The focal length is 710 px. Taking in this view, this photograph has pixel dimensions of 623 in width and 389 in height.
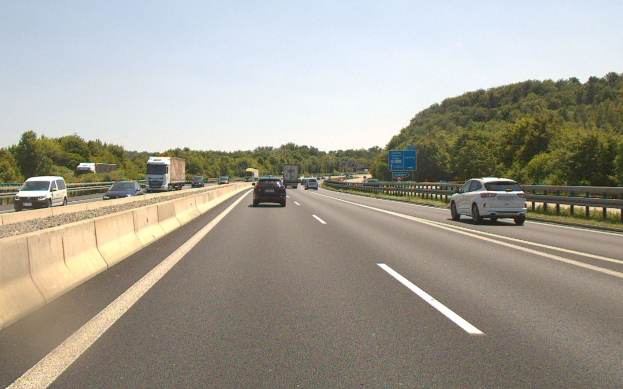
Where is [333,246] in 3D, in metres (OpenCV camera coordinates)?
(0.52, 1.17, 17.05)

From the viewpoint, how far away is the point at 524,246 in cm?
1725

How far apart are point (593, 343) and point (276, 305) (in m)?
3.62

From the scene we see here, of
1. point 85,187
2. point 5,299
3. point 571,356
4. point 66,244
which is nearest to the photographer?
point 571,356

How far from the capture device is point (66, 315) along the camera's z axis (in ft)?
25.8

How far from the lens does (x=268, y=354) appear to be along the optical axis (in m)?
6.33

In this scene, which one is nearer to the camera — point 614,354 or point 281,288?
point 614,354

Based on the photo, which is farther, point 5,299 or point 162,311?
point 162,311

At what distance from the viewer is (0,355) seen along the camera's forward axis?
20.1ft

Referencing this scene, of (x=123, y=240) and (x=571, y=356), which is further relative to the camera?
(x=123, y=240)

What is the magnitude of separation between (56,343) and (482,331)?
4251 millimetres

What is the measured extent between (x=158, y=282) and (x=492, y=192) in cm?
1715

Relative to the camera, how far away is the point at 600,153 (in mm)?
68900

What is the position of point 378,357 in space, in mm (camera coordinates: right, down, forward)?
(580, 1355, 6288)

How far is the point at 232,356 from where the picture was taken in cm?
616

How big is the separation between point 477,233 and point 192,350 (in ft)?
53.3

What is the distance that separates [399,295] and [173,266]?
178 inches

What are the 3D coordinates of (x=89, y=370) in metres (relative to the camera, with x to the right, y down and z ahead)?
(-1.82, 1.37, 5.80)

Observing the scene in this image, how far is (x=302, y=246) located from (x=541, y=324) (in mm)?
9132

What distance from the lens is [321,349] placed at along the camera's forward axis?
21.4 feet

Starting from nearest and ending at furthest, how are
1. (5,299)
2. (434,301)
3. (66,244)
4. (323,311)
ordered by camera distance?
1. (5,299)
2. (323,311)
3. (434,301)
4. (66,244)

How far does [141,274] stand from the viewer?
1151cm

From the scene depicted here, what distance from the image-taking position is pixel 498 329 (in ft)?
24.8
